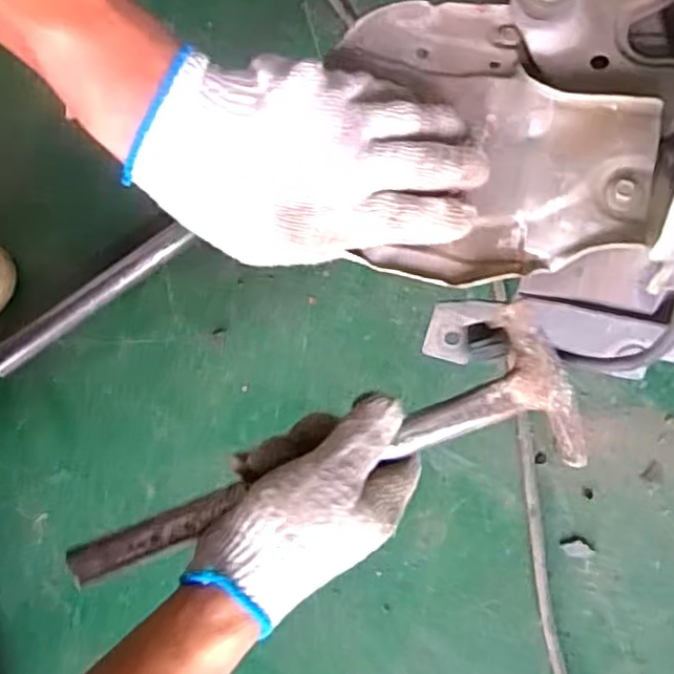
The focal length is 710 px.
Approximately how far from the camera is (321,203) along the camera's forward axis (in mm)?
332

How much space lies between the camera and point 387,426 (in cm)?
39.1

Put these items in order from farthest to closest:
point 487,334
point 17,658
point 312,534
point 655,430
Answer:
point 655,430 > point 17,658 > point 487,334 > point 312,534

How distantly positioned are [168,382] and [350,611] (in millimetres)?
247

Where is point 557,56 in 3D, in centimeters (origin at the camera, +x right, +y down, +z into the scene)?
(12.8, -16.3, 41.4)

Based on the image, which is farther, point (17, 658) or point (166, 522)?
point (17, 658)

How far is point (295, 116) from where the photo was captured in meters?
0.32

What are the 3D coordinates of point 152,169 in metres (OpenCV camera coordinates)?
(-0.086, -0.079, 0.334)

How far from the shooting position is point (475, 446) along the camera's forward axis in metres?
0.60

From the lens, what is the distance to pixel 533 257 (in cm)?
37.1

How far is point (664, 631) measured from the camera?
555 millimetres

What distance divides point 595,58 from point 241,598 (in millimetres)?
354

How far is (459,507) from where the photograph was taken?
58.6cm

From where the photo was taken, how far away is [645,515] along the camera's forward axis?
0.58m

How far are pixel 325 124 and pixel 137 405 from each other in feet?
1.24

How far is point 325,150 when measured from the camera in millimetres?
326

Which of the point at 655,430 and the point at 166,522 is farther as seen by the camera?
the point at 655,430

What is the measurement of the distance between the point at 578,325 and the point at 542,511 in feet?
0.55

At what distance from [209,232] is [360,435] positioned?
131 mm

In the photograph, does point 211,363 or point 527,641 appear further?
point 211,363

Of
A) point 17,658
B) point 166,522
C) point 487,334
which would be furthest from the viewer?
point 17,658

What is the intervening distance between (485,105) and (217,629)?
31.3 centimetres

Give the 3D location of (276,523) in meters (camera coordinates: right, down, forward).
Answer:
(-0.030, 0.092, 0.350)
